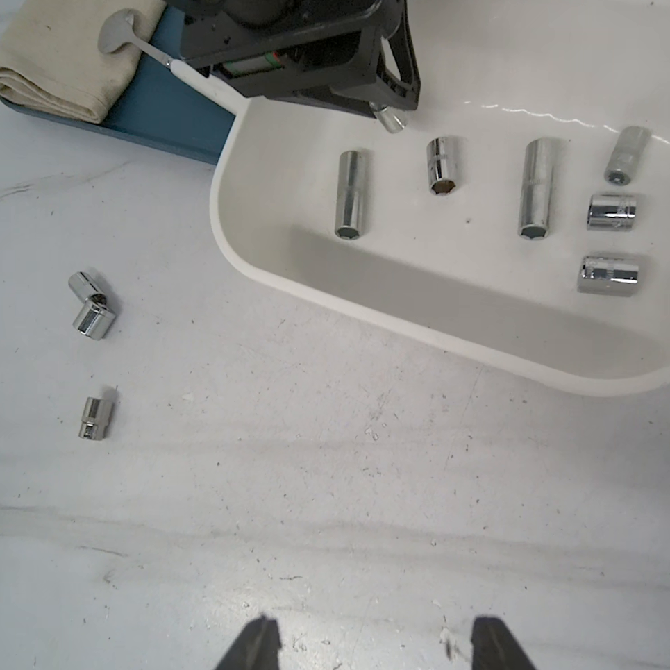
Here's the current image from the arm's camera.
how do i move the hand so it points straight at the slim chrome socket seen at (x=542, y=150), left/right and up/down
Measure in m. Right 0.090 m, up 0.078 m
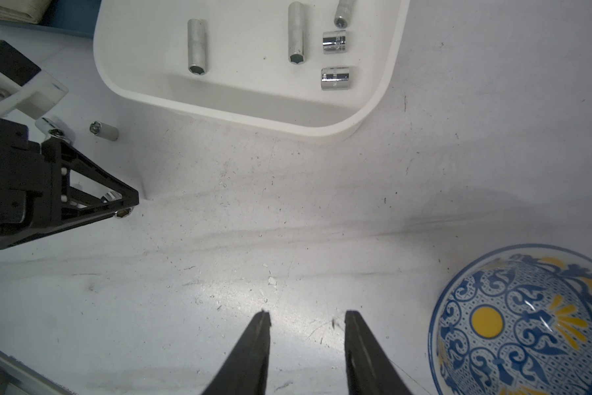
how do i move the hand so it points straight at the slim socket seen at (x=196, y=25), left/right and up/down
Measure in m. Left 0.122 m, up 0.136 m
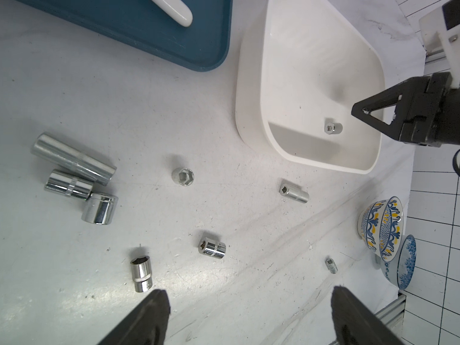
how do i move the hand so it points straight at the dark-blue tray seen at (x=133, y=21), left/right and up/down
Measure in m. Left 0.090 m, up 0.122 m
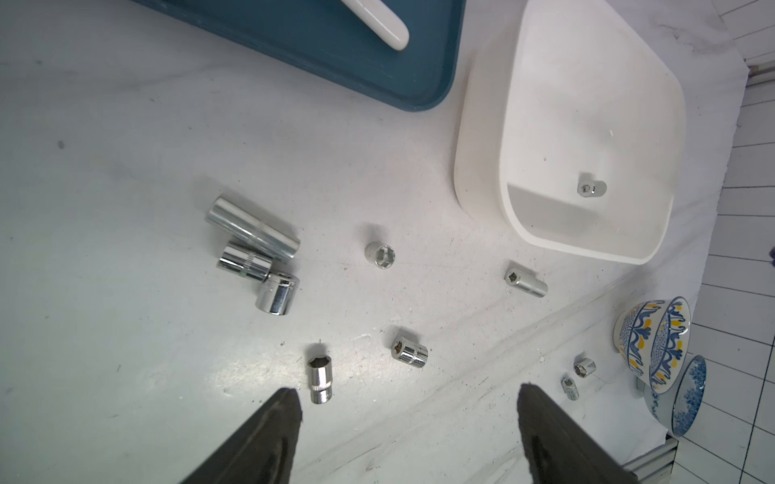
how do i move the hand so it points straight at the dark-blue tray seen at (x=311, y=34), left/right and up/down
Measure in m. Left 0.051 m, up 0.118 m
